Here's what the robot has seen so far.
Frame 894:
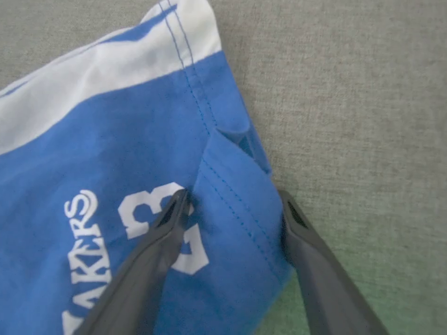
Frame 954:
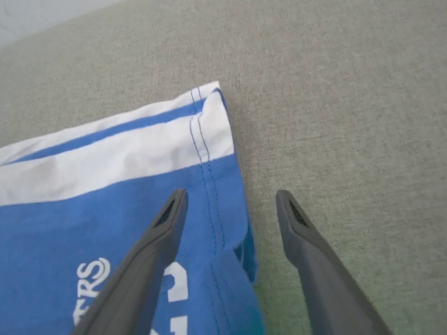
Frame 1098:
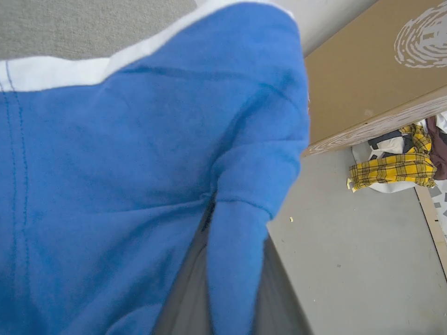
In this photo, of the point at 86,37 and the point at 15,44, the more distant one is the point at 86,37.
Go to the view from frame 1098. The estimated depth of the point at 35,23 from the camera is 17.2 centimeters.
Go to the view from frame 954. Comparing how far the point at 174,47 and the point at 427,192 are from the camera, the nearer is the point at 427,192.
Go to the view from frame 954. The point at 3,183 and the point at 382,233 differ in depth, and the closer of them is the point at 382,233.
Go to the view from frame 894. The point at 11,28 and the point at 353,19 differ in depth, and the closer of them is the point at 353,19.
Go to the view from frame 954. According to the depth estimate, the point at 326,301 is 5.7 centimeters from the camera.
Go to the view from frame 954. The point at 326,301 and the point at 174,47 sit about 20.8 centimeters from each other.
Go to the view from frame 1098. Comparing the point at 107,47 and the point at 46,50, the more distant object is the point at 107,47.
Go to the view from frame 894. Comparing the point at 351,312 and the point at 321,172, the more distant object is the point at 321,172.
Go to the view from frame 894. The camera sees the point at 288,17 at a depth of 12.5 centimeters.
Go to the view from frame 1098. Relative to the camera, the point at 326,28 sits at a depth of 58.2 centimeters.
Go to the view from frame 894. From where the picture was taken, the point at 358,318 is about 5.2 centimeters away.
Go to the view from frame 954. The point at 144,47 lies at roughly 21.0 centimeters from the camera.
